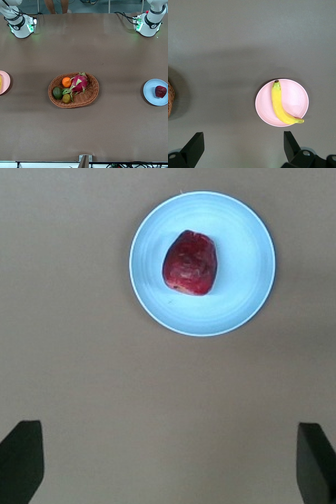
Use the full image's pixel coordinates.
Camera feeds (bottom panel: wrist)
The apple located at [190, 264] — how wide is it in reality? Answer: 6.6 cm.
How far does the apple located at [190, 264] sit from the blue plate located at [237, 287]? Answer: 10.9 cm.
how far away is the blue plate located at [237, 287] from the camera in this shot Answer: 60.6 cm.
